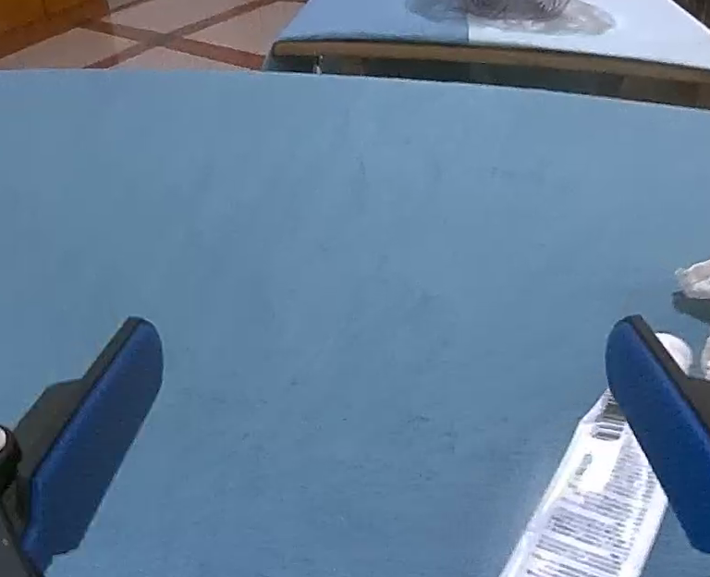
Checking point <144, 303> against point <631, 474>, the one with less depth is point <631, 474>.
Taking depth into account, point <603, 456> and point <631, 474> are 14 millimetres apart.
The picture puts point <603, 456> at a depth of 204 millimetres.
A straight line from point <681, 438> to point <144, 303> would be 257 millimetres long.
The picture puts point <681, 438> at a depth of 80 millimetres.
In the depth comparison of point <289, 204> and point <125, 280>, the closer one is point <125, 280>.
